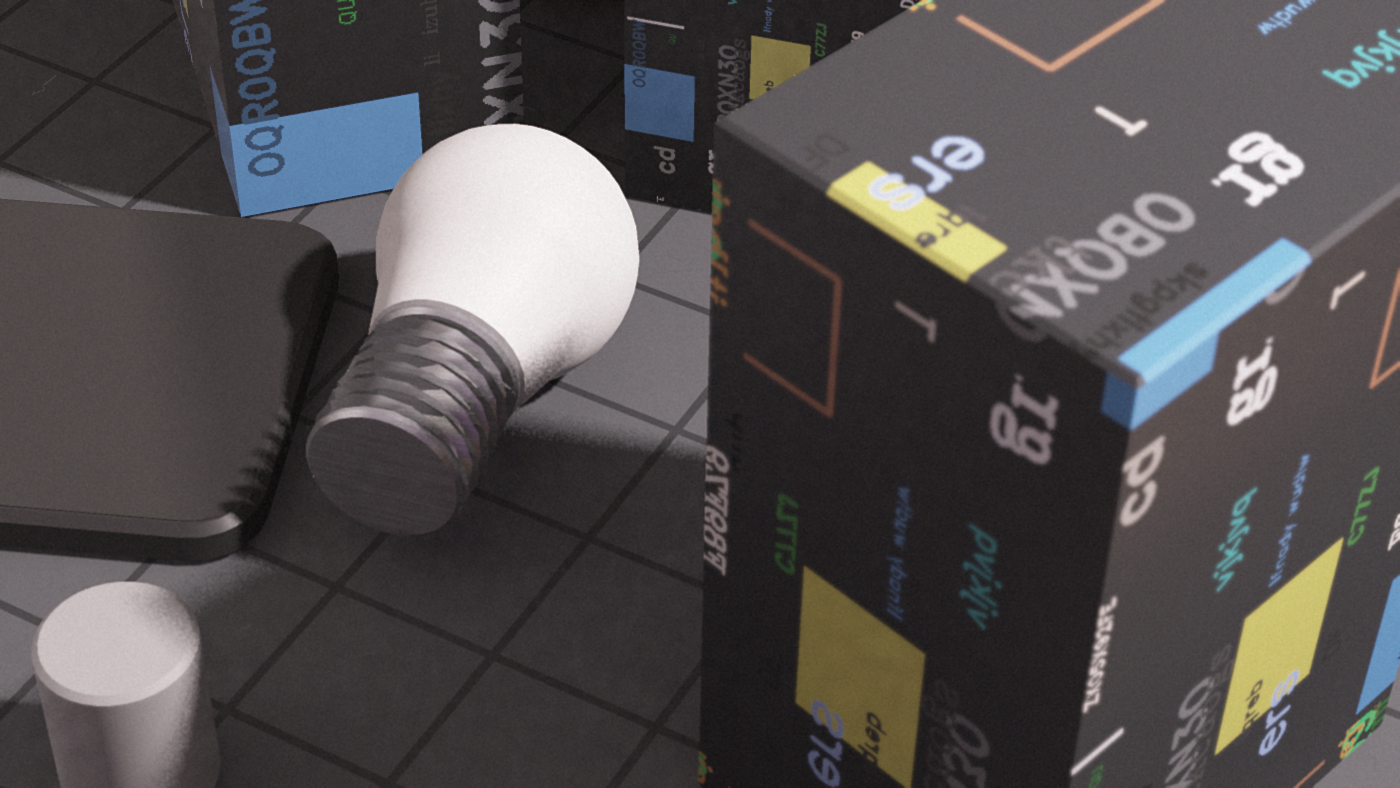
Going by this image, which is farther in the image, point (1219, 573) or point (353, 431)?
point (353, 431)

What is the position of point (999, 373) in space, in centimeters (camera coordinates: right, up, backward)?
(3.2, 0.2, -29.2)

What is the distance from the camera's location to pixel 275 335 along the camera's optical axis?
0.446m

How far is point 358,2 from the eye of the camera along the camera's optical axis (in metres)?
0.457

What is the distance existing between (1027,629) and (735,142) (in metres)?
0.065

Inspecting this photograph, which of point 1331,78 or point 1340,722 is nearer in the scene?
point 1331,78

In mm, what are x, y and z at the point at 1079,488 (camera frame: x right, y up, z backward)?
(41, -10, -291)

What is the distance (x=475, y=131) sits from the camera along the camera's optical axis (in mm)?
434

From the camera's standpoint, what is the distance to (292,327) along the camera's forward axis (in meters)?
0.447

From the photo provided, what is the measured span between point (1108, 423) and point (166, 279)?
0.218m

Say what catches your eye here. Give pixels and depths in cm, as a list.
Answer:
- cylinder (126, 690): 36.2 cm

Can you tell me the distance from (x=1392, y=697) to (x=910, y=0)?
134 millimetres

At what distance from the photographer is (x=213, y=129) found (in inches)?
19.58

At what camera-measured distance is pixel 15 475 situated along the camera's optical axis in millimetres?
421

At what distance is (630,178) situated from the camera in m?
0.483

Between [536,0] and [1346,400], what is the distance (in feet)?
0.815

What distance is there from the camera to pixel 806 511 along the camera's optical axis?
1.092ft

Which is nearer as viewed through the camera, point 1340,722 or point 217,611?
point 1340,722
